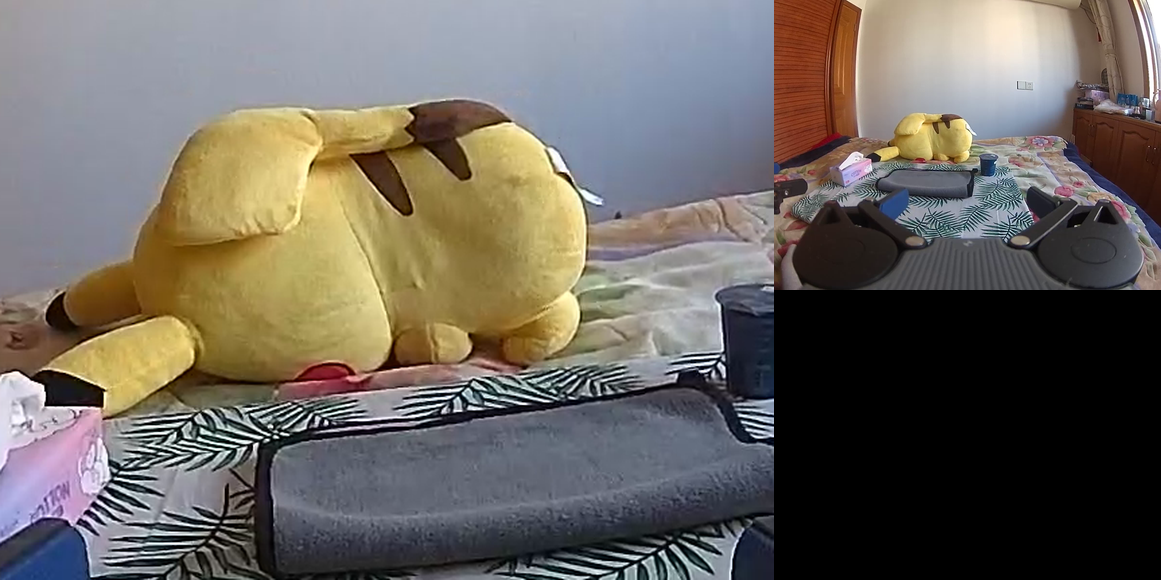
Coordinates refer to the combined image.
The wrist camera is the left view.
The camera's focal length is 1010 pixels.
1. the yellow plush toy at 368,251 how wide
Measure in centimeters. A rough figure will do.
about 23 cm
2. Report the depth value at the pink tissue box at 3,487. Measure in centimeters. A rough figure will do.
about 48 cm
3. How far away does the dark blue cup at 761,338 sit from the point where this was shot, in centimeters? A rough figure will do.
about 65 cm
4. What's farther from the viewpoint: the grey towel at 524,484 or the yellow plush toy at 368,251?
the yellow plush toy
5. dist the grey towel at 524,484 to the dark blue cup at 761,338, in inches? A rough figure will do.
about 8 in
